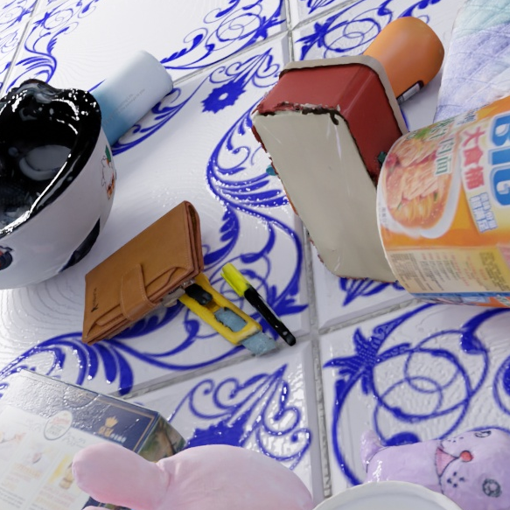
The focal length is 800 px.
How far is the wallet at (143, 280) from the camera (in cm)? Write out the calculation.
Edge pixels: (83, 323), (200, 235)
Real size across the view ≈ 13.5 cm
Size in pixels = √((200 − 83)² + (323 − 235)²) = 146 px
Distance = focal length × real size / size in pixels = 800 × 13.5 / 146 = 74.0 cm
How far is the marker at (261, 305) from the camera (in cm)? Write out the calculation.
Edge pixels: (223, 266), (295, 344)
Real size across the view ≈ 8.8 cm
Size in pixels = √((295 − 223)² + (344 − 266)²) = 106 px
Distance = focal length × real size / size in pixels = 800 × 8.8 / 106 = 66.4 cm
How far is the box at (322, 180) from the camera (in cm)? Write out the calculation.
Edge pixels: (287, 66), (395, 280)
Real size across the view ≈ 17.5 cm
Size in pixels = √((395 − 287)² + (280 − 66)²) = 240 px
Distance = focal length × real size / size in pixels = 800 × 17.5 / 240 = 58.3 cm
